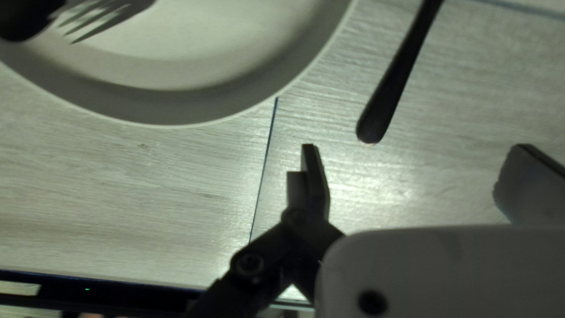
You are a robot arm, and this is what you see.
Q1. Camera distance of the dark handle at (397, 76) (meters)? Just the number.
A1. 0.219

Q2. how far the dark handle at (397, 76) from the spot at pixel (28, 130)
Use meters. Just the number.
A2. 0.276

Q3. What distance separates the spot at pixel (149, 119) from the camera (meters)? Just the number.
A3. 0.213

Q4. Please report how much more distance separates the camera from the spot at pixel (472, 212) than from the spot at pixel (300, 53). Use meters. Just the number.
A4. 0.097

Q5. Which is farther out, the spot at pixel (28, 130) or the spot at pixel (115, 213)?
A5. spot at pixel (115, 213)

